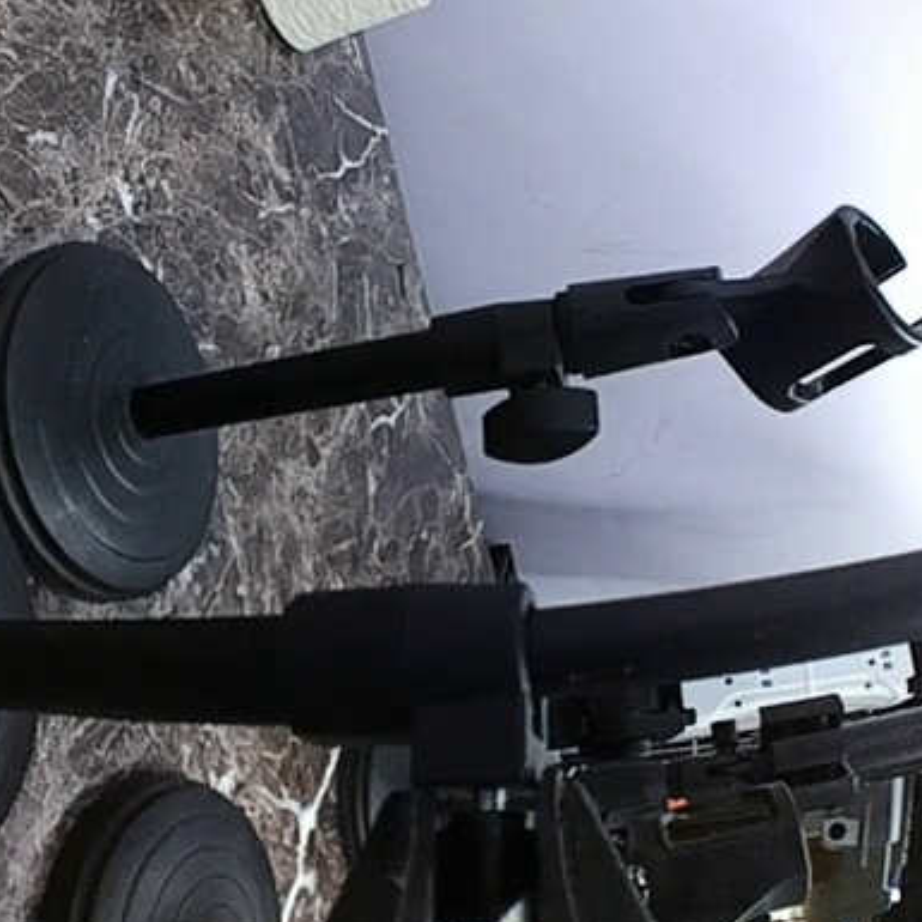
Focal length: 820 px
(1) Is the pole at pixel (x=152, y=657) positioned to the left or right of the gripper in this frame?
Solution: Left.
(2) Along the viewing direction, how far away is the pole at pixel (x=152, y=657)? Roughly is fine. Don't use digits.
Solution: Eleven centimetres.
